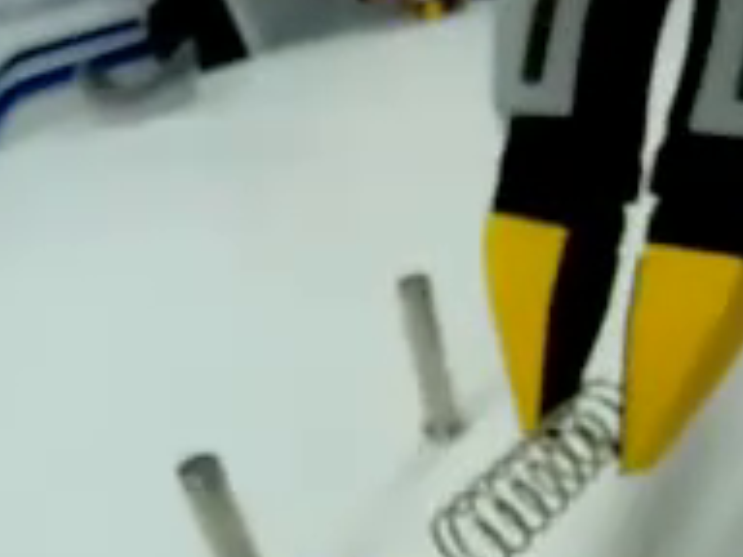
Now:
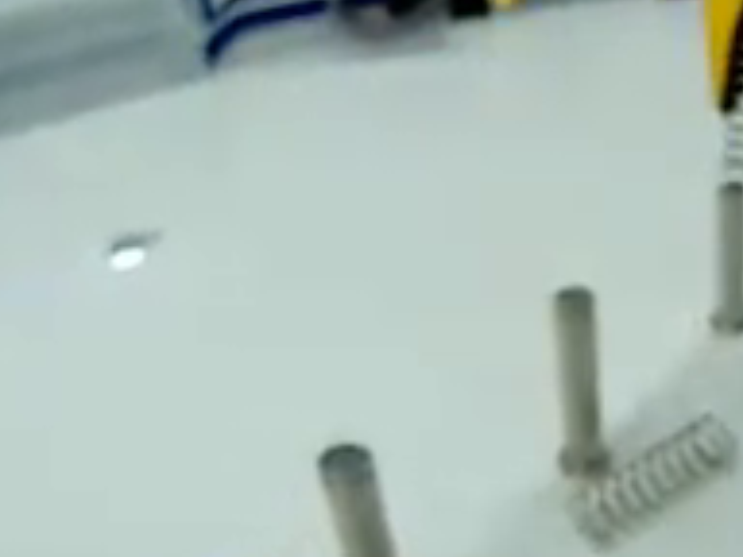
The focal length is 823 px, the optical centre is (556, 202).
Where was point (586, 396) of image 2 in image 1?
out of view
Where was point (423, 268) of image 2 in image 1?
[133, 384]
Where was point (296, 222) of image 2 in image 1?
[18, 336]
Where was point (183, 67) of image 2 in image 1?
out of view
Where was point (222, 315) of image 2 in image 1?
out of view
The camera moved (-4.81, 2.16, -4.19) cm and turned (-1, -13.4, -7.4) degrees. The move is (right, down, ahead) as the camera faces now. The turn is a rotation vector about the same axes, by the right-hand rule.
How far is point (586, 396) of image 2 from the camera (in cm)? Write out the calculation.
In image 1: out of view, so can't triangulate
Depth ≈ 23.0 cm
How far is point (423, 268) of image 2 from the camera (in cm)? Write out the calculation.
In image 1: (133, 384)
Lens distortion: too large to triangulate
Depth ≈ 39.3 cm
